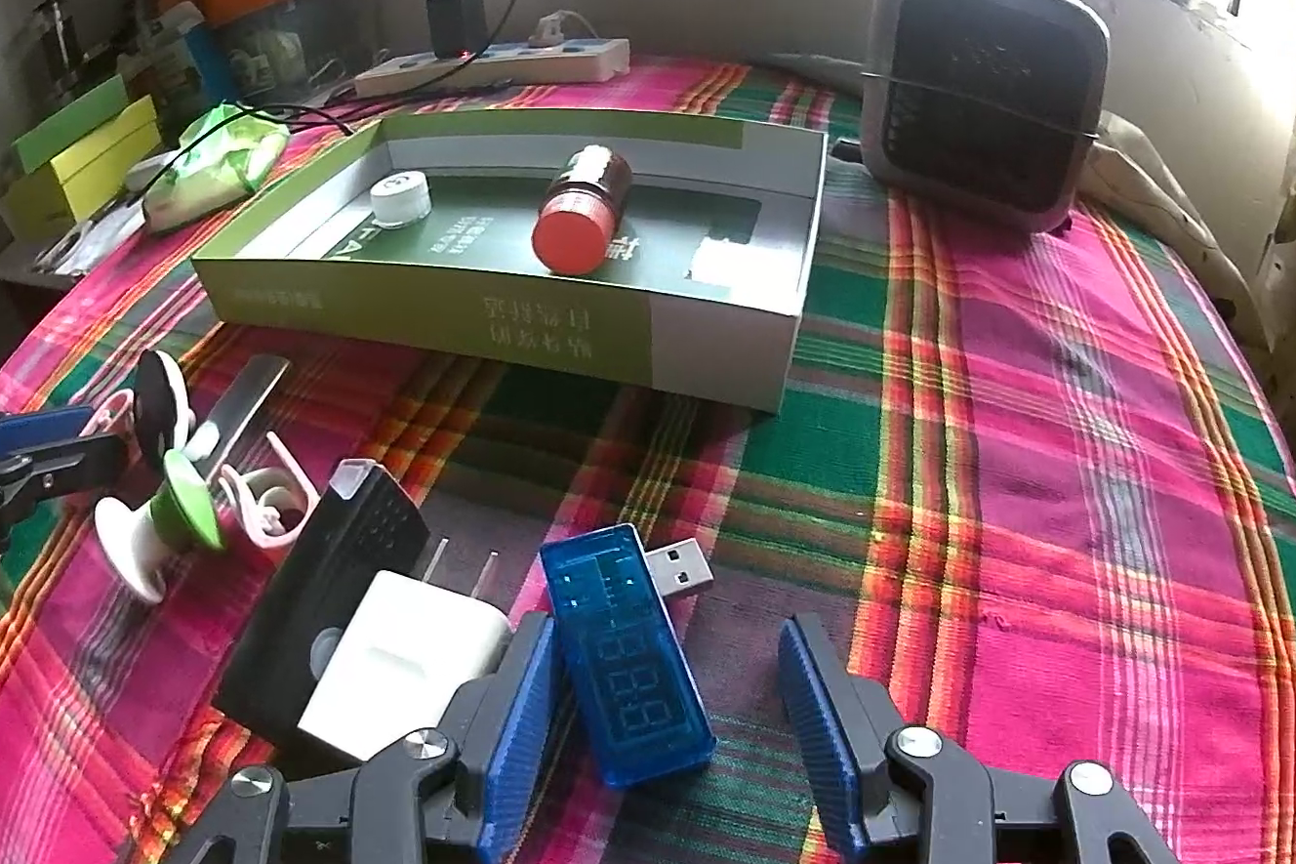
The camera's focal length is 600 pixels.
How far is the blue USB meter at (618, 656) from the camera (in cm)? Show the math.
Real size ~ 2.2 cm
Endpoints: (569, 673), (676, 637)
Size in pixels = sqrt((676 - 569)**2 + (673 - 637)**2) = 113 px
Distance from the camera = focal length * real size / size in pixels = 600 * 2.2 / 113 = 11.7 cm
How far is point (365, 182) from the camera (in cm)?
27.1
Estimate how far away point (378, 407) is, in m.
0.17
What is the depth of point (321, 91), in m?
0.49
